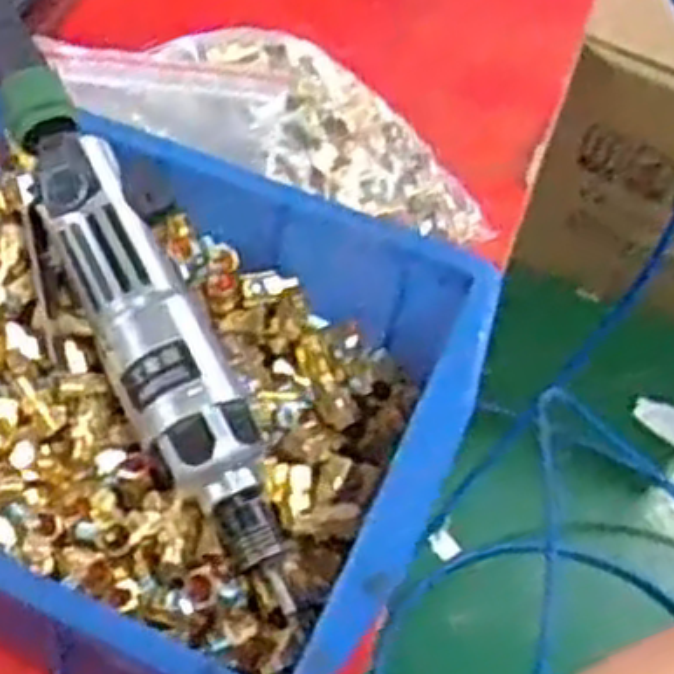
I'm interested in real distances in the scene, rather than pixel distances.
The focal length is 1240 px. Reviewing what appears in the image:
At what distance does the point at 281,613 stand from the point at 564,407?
3.344 feet

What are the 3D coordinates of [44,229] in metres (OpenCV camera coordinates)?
(-0.113, -0.042, 0.471)

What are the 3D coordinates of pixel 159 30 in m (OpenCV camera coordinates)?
(-0.103, -0.178, 0.708)

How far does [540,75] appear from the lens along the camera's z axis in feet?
2.306

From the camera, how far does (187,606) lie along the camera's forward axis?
1.384 feet

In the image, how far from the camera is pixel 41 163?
476 millimetres

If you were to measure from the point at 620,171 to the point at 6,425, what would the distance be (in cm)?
121.7

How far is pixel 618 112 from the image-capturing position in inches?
60.21

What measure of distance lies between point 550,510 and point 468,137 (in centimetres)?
77.5

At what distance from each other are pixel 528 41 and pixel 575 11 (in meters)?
0.033

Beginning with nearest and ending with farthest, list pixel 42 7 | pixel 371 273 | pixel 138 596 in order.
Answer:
pixel 138 596 < pixel 371 273 < pixel 42 7

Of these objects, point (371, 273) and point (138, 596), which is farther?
point (371, 273)

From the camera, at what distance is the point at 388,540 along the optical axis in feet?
1.366

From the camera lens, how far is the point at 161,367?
43.2cm

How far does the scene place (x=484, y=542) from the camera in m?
1.436

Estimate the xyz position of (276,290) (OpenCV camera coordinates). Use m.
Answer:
(-0.026, -0.020, 0.523)

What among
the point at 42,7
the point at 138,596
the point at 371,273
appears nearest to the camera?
the point at 138,596

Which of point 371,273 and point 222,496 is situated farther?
point 371,273

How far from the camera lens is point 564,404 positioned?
1.412 meters

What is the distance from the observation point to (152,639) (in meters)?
0.384

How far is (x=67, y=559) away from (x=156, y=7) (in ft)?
1.294

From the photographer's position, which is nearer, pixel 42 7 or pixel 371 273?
pixel 371 273

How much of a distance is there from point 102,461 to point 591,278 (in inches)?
50.52
